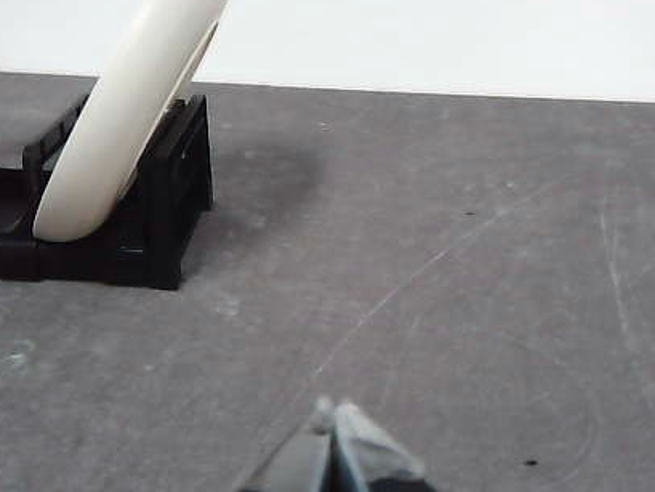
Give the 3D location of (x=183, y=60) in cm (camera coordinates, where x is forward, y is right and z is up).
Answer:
(35.4, -6.9, 8.9)

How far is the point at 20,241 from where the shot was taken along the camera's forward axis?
1.353 ft

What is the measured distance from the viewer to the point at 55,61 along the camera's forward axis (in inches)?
30.88

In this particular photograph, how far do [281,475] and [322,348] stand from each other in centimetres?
27.3

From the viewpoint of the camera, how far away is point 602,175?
0.58 m

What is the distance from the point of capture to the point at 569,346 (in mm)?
376

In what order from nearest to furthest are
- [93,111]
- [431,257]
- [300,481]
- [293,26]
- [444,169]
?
1. [300,481]
2. [93,111]
3. [431,257]
4. [444,169]
5. [293,26]

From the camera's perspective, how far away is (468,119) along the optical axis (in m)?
0.70

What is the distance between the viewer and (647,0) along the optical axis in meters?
0.72

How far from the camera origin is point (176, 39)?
342 mm

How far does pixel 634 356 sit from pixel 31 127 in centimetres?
51.9

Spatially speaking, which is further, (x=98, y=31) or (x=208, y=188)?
(x=98, y=31)

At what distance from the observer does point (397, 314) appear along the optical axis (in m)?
0.40

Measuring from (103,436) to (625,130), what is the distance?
1.832ft

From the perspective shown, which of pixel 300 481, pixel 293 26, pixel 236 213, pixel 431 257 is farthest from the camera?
pixel 293 26

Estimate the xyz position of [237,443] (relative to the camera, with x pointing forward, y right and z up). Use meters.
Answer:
(0.309, -0.039, -0.086)

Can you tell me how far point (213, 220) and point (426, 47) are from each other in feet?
1.19

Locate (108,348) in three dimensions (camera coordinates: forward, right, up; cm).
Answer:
(36.5, -11.1, -5.2)

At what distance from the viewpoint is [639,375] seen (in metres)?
0.36

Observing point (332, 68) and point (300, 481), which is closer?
point (300, 481)

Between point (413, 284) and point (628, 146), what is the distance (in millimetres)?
317

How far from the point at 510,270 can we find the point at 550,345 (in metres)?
0.08

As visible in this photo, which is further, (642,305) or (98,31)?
(98,31)
